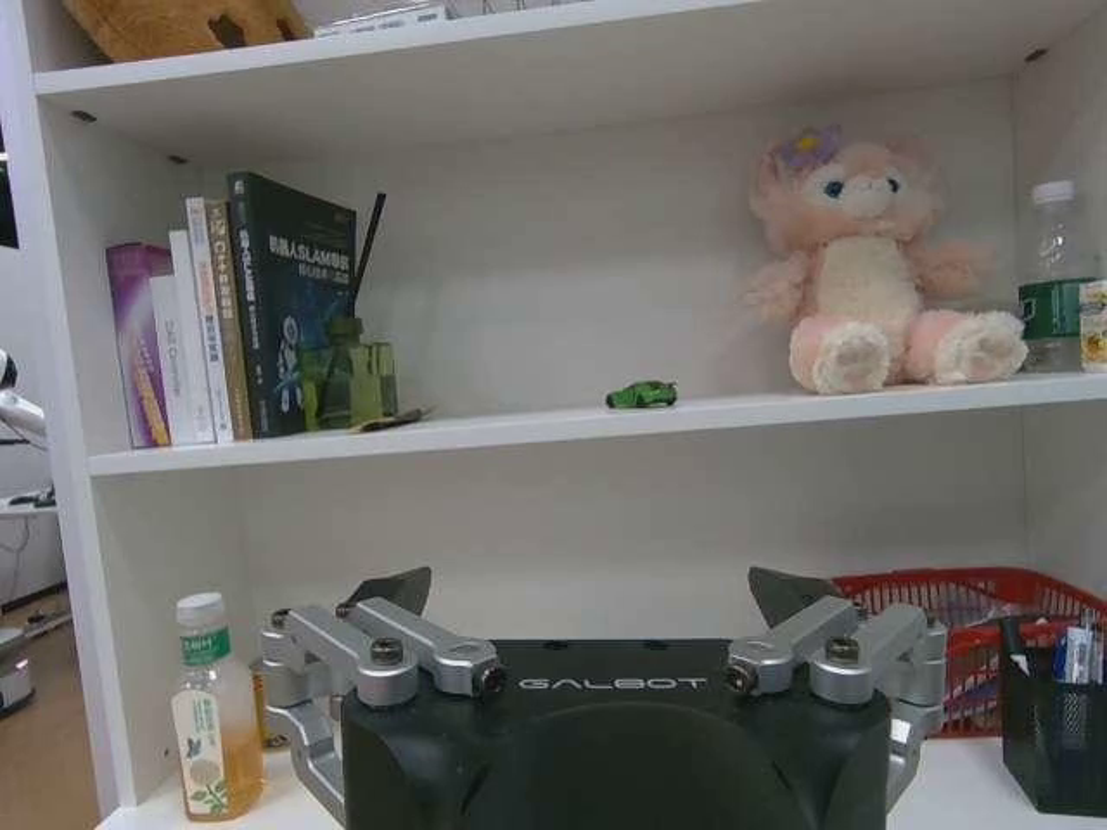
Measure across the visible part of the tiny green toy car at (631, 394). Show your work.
Real size ~ 7.2 cm
Edges: (605, 396), (676, 392)
Size in pixels = sqrt((676 - 605)**2 + (396 - 392)**2) = 71 px
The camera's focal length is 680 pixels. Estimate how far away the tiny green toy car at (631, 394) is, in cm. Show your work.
Distance from the camera = focal length * real size / size in pixels = 680 * 7.2 / 71 = 69.0 cm
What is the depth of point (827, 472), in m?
0.806
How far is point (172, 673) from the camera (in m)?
0.725
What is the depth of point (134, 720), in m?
0.665
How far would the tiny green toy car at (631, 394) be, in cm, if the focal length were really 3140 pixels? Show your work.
Distance from the camera = focal length * real size / size in pixels = 3140 * 7.2 / 71 = 318.4 cm
